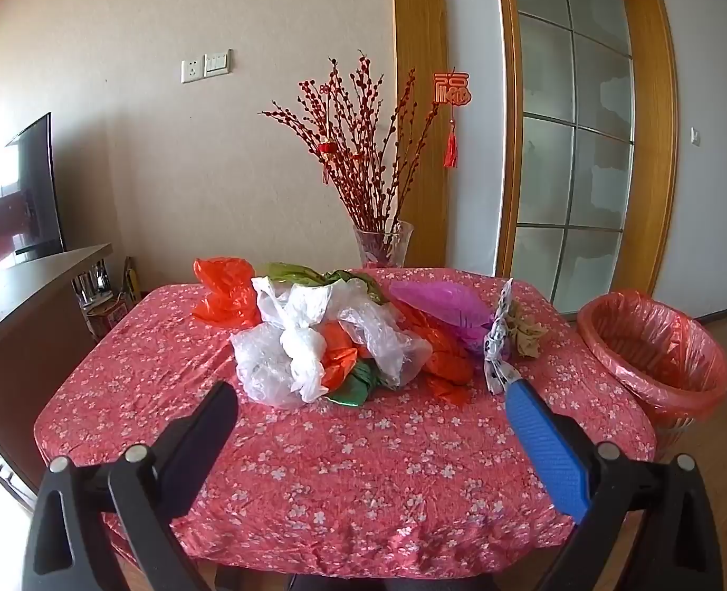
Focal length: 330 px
the red flowered tablecloth located at (323, 478)/the surface at (460, 217) closer to camera = red flowered tablecloth located at (323, 478)
camera range to the brown paper wad (centimeters) = 33.8
purple sheet visible = Y.
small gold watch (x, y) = Not in view.
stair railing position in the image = Not in view.
the surface at (115, 170) observed depth (centimeters) = 84.6
viewer distance to the surface at (588, 216) (centimeters) = 131.6
